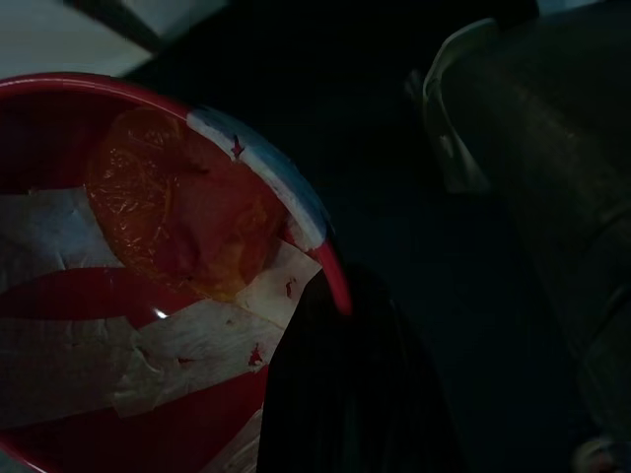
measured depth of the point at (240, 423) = 5.5 inches
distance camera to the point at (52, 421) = 5.1 inches
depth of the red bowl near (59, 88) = 2.8 inches
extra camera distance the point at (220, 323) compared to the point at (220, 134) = 3.1 inches
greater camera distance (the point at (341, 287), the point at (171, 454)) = The point at (171, 454)
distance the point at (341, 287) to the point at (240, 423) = 3.6 inches
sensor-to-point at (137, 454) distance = 5.2 inches
